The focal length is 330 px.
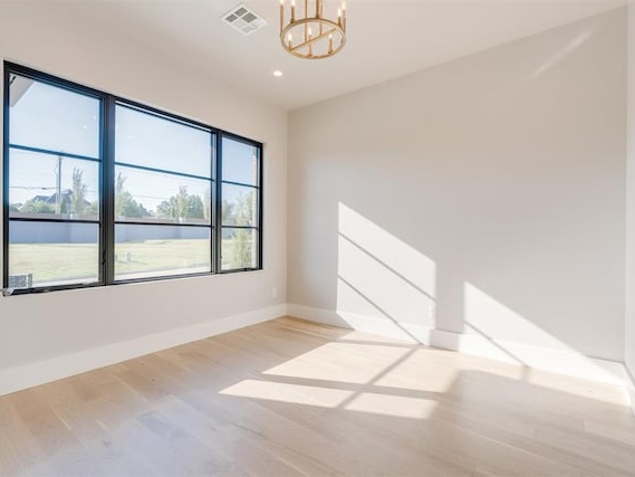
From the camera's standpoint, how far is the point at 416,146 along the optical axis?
12.6 ft

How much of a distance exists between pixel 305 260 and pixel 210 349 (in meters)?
1.85

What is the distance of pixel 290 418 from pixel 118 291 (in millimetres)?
2045

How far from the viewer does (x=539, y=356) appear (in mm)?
3130

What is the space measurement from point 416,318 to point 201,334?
2.48 meters

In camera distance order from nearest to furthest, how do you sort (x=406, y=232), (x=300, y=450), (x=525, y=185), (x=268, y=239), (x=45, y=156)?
(x=300, y=450) → (x=45, y=156) → (x=525, y=185) → (x=406, y=232) → (x=268, y=239)

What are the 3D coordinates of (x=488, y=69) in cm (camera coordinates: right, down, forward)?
(172, -170, 341)

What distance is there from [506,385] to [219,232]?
334cm

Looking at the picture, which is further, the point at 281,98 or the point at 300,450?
the point at 281,98

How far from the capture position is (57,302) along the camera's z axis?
2693 millimetres

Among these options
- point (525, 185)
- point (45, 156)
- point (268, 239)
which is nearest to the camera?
point (45, 156)

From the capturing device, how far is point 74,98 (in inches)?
114

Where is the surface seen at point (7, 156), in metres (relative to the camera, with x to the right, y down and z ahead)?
(-2.35, -0.62, 2.46)

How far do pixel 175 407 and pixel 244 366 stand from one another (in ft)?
2.60

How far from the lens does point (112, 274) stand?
121 inches

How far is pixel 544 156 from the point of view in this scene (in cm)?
312

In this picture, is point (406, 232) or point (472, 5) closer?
point (472, 5)

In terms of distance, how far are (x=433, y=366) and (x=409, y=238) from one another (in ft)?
4.63

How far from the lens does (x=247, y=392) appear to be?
2.55 m

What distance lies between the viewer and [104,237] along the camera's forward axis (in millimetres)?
3049

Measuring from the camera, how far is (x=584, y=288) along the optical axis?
9.68 ft

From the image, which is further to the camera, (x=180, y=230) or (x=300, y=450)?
(x=180, y=230)

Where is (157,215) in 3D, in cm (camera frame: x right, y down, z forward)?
(-172, -25, 354)
